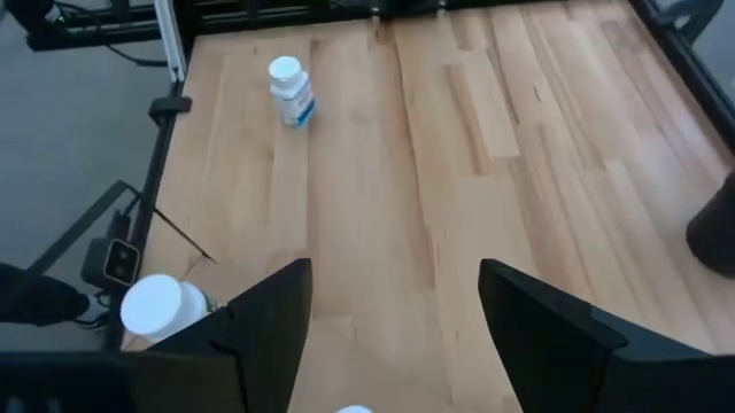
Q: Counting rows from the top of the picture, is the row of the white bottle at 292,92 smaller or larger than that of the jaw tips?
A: The row number is smaller for the white bottle at 292,92.
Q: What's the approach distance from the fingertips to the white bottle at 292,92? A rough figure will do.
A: Still 39 centimetres.
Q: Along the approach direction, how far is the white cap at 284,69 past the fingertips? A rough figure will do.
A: That'd be 39 centimetres.
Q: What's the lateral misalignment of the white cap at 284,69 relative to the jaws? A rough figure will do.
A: 11 centimetres left, roughly.
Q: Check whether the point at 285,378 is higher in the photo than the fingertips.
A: No.
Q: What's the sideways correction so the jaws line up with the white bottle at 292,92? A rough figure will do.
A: I'd say 10 centimetres left.
